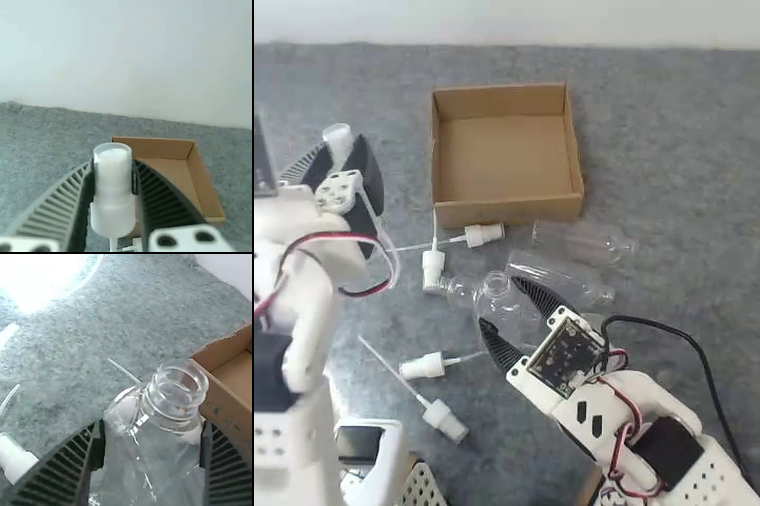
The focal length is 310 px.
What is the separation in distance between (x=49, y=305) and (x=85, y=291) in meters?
0.059

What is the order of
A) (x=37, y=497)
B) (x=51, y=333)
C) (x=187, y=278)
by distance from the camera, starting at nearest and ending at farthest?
(x=37, y=497), (x=51, y=333), (x=187, y=278)

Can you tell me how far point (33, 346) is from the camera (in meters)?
0.338

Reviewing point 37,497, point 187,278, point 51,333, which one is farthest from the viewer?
point 187,278

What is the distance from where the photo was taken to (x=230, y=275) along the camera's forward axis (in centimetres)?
51.1

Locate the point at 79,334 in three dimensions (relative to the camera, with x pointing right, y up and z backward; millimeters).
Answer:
(-53, 53, -365)

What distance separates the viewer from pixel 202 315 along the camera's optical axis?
444 mm

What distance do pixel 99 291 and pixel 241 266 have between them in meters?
0.237

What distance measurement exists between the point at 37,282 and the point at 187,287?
0.225 meters

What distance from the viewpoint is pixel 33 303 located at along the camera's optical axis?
384mm

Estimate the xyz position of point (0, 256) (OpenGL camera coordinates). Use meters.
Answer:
(-0.171, 0.169, -0.436)

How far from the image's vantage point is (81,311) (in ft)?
1.291

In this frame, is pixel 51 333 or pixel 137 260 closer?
pixel 51 333

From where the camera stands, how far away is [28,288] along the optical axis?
0.402m

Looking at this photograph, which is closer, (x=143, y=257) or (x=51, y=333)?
(x=51, y=333)

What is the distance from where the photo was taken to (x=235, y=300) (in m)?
0.490

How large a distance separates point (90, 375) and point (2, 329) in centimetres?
10.9

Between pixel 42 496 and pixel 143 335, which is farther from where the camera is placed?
pixel 143 335

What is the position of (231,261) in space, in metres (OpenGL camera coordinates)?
(0.173, 0.195, -0.498)

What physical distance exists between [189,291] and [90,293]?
16.0 cm

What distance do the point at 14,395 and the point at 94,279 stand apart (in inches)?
8.93

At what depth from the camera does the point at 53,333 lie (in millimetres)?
357

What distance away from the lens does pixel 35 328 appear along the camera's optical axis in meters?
0.356
